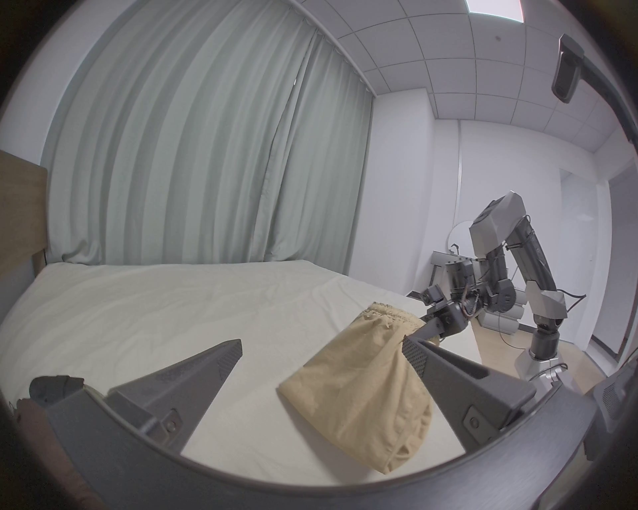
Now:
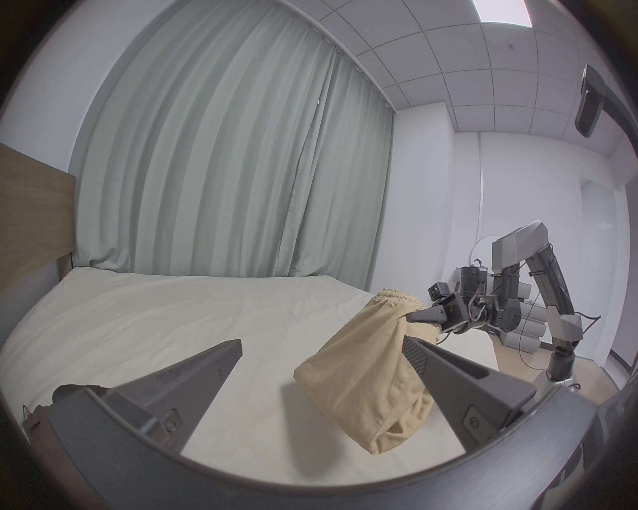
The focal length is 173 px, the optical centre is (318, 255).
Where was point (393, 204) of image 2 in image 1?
[371, 189]
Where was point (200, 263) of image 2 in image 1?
[171, 250]
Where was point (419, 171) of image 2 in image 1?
[397, 156]
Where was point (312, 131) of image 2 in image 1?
[287, 113]
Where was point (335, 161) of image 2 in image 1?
[311, 143]
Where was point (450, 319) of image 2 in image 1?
moved
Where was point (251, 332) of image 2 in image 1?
[221, 316]
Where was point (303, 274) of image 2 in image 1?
[279, 258]
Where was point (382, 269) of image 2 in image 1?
[360, 253]
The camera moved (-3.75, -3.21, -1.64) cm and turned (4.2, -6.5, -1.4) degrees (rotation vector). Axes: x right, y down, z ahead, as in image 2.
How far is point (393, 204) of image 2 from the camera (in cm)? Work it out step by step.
Match in image 1: (371, 189)
Lens distortion: small
Corrected for the turn = (371, 189) rotated by (-4.2, 6.5, 1.4) degrees = (393, 202)
Parallax in y = 202 − 204 = -2 px, too small to triangulate
Estimated depth ≈ 207.2 cm
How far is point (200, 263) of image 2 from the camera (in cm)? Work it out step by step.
Match in image 1: (171, 250)
Lens distortion: too large to triangulate
Estimated depth ≈ 96.9 cm
